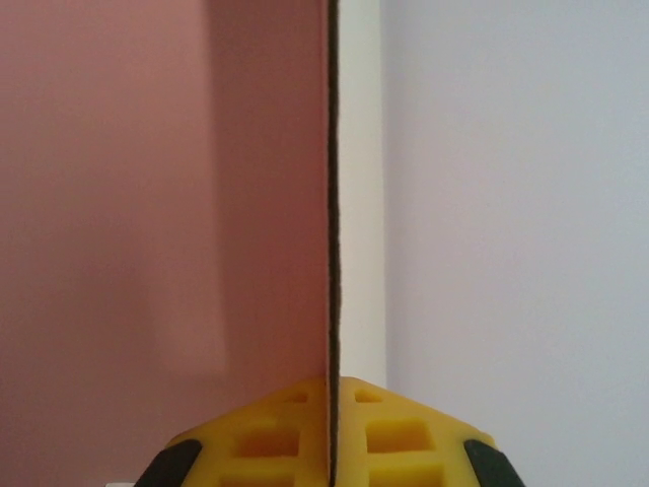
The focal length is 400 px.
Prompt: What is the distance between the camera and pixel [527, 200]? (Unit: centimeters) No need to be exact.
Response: It's 46 cm away.

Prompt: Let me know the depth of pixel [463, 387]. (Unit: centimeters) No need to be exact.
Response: Somewhere near 55 cm.

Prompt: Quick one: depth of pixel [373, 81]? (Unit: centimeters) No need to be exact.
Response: About 43 cm from the camera.

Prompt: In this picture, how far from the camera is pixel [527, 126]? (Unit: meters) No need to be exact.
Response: 0.44 m, roughly.

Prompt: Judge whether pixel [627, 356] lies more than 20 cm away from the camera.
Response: Yes

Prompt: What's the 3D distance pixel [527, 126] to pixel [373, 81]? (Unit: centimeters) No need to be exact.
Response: Around 18 cm, point to point.

